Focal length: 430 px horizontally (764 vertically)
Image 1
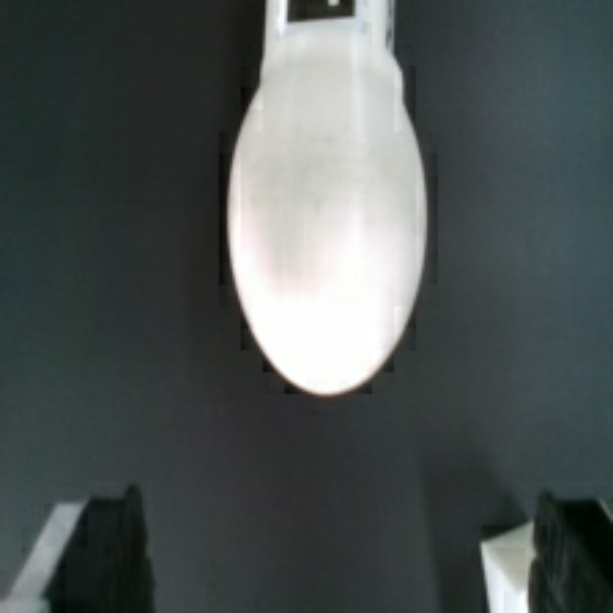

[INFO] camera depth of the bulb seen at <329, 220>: 10.8 centimeters
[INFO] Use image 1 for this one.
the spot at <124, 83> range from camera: 16.7 centimeters
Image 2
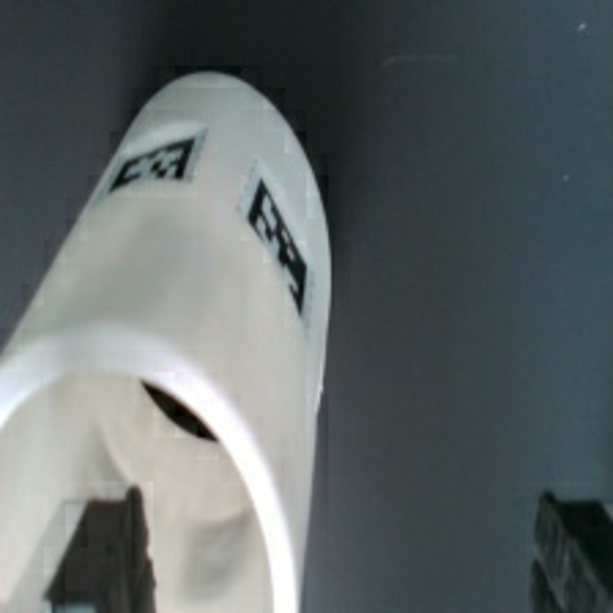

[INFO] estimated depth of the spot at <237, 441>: 7.5 centimeters
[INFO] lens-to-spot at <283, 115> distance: 15.8 centimeters
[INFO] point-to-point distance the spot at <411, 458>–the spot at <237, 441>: 12.8 centimeters
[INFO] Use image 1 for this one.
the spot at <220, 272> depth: 16.6 centimeters
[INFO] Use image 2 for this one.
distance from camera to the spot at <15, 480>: 10.2 centimeters
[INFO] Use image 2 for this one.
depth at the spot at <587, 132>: 16.3 centimeters
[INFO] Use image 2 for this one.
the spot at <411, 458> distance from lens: 18.7 centimeters
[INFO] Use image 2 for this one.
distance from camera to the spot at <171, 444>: 16.7 centimeters
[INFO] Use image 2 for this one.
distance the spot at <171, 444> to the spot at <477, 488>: 13.0 centimeters
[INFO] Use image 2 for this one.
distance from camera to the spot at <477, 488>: 19.0 centimeters
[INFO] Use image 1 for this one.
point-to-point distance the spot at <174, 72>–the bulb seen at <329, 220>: 9.1 centimeters
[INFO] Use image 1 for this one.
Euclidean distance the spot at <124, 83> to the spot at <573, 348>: 18.3 centimeters
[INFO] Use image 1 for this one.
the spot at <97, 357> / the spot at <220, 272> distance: 5.0 centimeters
